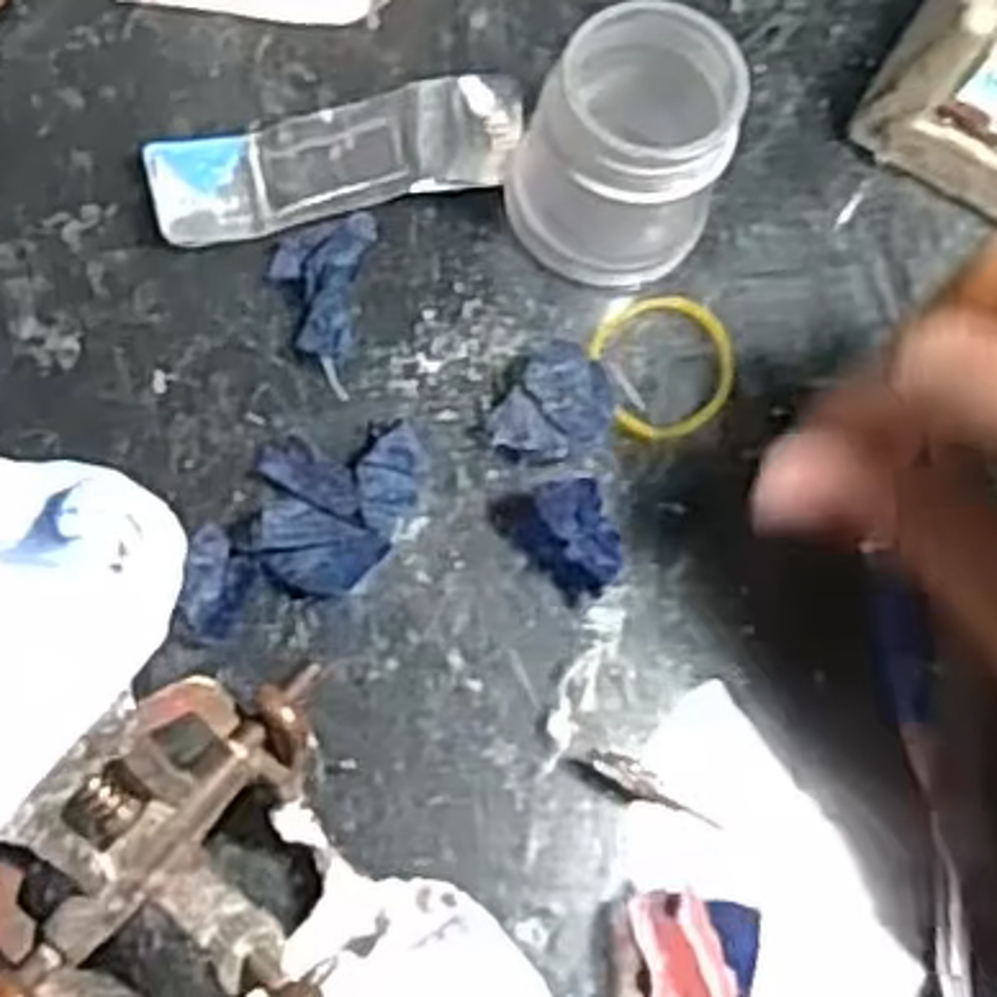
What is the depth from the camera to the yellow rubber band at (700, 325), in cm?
32.1
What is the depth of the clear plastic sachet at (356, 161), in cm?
33.8
